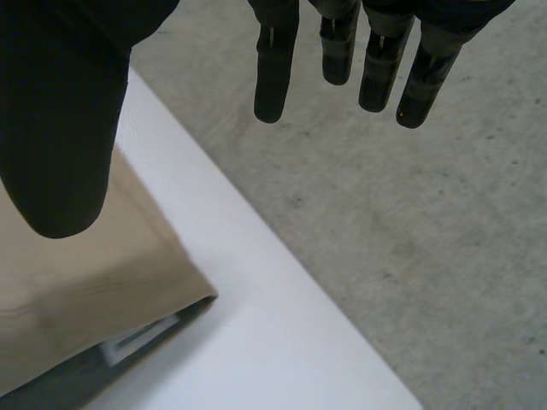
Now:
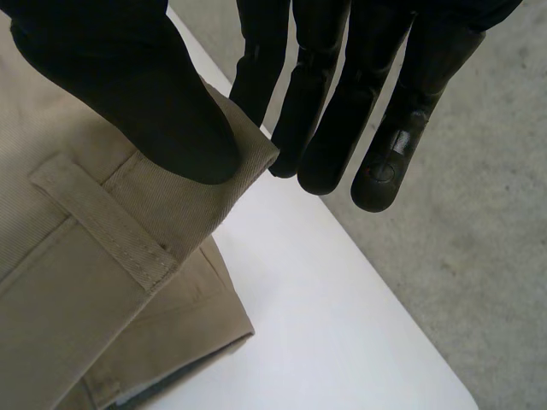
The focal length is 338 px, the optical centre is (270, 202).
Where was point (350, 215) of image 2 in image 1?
[289, 228]
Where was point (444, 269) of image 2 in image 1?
[386, 278]
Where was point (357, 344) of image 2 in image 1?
[304, 377]
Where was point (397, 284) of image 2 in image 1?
[341, 297]
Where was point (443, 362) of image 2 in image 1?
[392, 375]
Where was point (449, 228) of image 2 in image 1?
[389, 236]
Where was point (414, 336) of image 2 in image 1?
[362, 352]
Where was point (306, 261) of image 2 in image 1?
[242, 287]
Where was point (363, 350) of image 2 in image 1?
[311, 383]
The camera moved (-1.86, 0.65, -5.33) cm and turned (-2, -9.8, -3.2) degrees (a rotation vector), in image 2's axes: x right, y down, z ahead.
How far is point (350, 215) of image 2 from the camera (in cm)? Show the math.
Same point in image 1: (289, 228)
Lens distortion: small
Corrected for the turn = (289, 228) rotated by (2, 9.8, 3.2) degrees = (347, 219)
Parallax in y = 219 − 215 = 4 px, too small to triangulate
Depth ≈ 66.5 cm
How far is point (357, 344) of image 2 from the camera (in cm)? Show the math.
Same point in image 1: (304, 377)
Lens distortion: small
Corrected for the turn = (304, 377) rotated by (2, 9.8, 3.2) degrees = (353, 370)
Parallax in y = 370 − 344 = 26 px
Pixels from centre = 370 − 202 = 168 px
Depth = (focal length × move down − pixels from centre × move ahead) ÷ parallax = (338 × 0.65 − 168 × (-5.33)) ÷ 26 = (219.7 − (-895.44)) ÷ 26 = 1115.14 ÷ 26 = 42.9 cm
